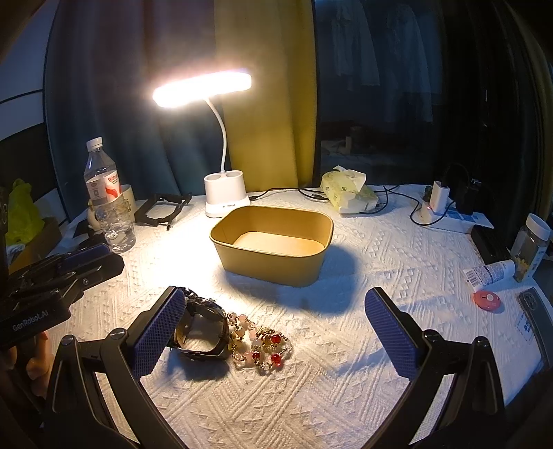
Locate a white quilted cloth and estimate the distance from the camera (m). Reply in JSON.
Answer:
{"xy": [345, 362], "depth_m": 0.169}

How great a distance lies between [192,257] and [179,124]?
13.46 inches

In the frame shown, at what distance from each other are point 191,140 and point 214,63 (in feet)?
0.66

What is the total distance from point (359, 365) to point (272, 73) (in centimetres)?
51.1

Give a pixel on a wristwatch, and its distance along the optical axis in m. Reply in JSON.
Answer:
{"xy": [200, 331], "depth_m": 0.210}

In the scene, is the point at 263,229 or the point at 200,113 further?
the point at 200,113

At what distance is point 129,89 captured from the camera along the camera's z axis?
362 millimetres

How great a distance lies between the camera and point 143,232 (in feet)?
1.30

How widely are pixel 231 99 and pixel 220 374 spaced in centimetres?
50.7

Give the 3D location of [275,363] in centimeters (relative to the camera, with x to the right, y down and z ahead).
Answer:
(0.0, 12.9, 17.4)

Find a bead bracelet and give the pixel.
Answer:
(261, 341)

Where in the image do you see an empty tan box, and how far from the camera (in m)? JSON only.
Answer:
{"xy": [272, 243], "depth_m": 0.341}

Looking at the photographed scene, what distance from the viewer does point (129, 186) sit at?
0.44m

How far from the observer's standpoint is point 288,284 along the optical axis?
0.27 metres

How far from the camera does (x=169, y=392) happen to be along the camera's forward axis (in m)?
0.14

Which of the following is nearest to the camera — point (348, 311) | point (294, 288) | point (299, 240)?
point (348, 311)

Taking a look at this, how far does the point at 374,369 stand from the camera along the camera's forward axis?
157 millimetres

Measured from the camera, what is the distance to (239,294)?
26.1cm

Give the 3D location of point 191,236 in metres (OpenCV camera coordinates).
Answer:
(-0.158, 0.015, 0.381)

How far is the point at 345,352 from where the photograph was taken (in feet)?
0.59
